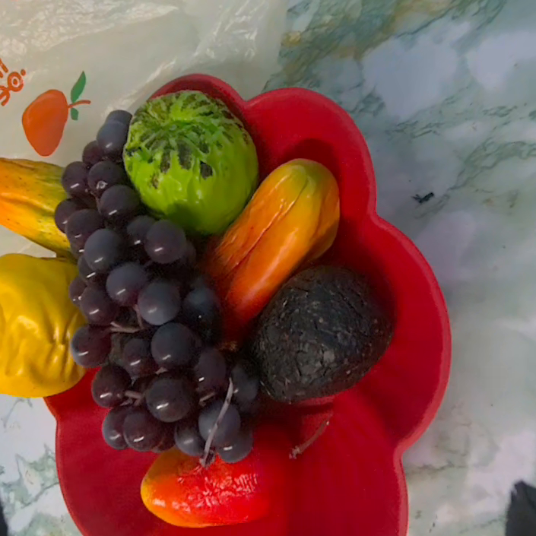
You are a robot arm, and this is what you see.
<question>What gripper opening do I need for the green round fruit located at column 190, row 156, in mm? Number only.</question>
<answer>67</answer>
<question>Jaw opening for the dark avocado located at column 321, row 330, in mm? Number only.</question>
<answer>60</answer>
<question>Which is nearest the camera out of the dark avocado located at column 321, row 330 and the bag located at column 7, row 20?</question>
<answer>dark avocado</answer>
